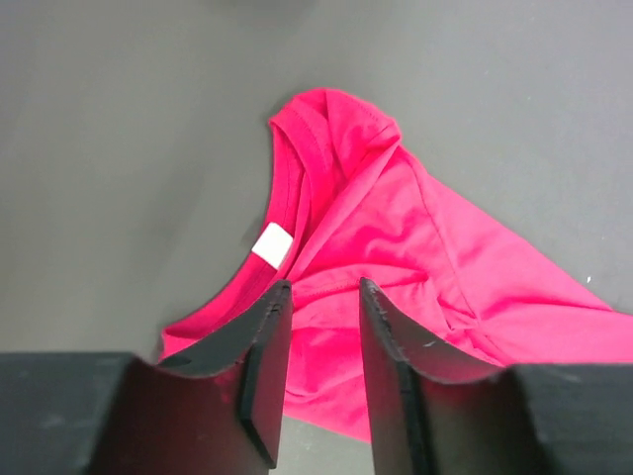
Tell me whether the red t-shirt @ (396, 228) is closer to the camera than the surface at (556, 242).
Yep.
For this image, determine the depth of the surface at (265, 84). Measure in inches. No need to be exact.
12 in.
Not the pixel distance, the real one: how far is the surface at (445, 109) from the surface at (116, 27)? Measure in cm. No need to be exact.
28 cm.
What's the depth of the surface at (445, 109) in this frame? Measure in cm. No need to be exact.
36 cm.
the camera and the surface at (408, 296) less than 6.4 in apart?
Nope.
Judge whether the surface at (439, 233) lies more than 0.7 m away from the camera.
Nope.
